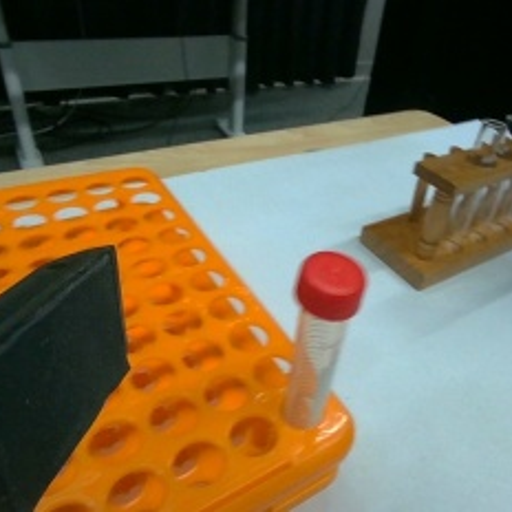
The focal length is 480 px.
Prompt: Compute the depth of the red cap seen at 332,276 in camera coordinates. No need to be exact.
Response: Around 0.14 meters

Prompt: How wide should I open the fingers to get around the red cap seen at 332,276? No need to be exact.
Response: Around 0.02 meters

